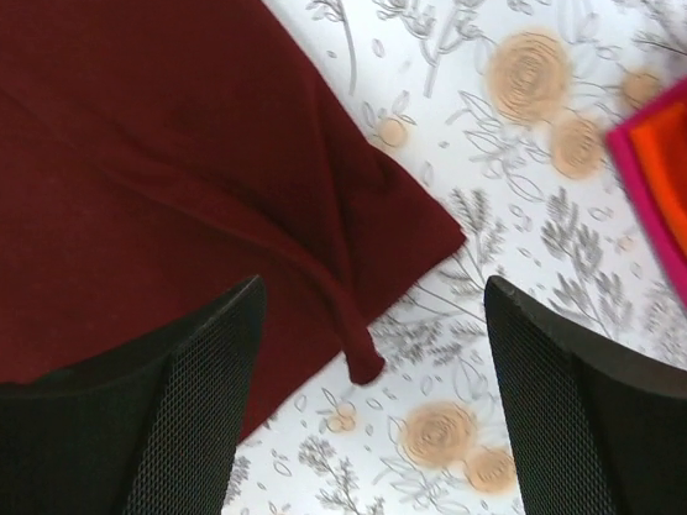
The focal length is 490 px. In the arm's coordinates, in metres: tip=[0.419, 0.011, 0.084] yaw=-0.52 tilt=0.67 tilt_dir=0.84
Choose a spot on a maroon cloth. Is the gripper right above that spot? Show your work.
Maroon cloth: pixel (173, 157)
Where the gripper would land: (351, 235)
Error right in the image ≈ -0.071 m
Error up in the image ≈ 0.035 m
Image right, in the arm's axes = (cos(yaw), sin(yaw)) = (cos(-0.52), sin(-0.52)) = (0.868, -0.497)
Image up, in the arm's axes = (-sin(yaw), cos(yaw)) = (0.497, 0.868)
Move = error right × image right + error up × image up = -0.071 × (0.868, -0.497) + 0.035 × (0.497, 0.868) = (-0.044, 0.066) m
New position = tip + move = (0.419, 0.011) + (-0.044, 0.066) = (0.375, 0.077) m
Length of the move = √((-0.044)² + 0.066²) = 0.079 m
Lined up (within 0.02 m)? 0.079 ≥ 0.02, so no
